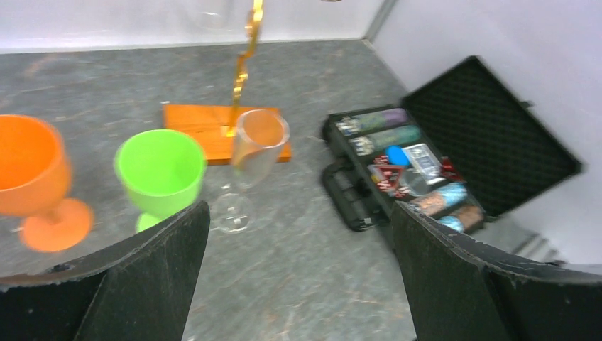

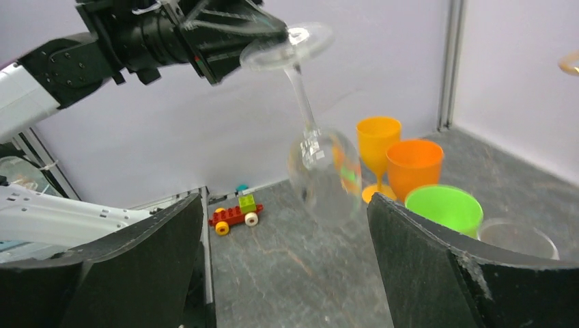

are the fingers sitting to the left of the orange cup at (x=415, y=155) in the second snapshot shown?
Yes
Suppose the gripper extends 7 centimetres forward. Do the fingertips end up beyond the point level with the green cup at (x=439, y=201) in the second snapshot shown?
No
